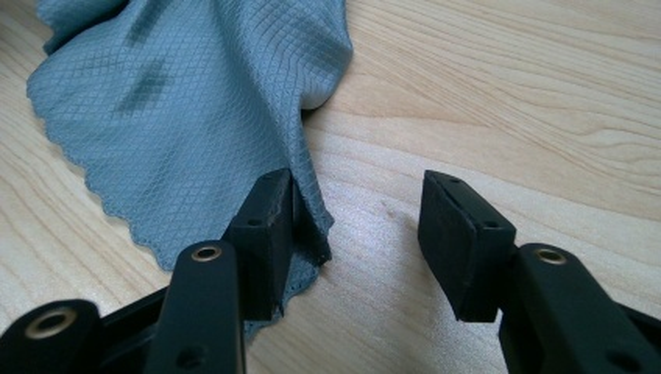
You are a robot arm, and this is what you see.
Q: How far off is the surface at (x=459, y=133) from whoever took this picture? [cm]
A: 13.1 cm.
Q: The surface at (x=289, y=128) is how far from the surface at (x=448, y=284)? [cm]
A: 5.9 cm.
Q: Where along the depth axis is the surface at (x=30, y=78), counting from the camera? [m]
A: 0.127 m.
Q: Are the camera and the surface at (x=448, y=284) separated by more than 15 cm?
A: No.
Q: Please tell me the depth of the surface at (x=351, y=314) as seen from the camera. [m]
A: 0.098 m.
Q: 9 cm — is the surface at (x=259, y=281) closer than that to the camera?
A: Yes.
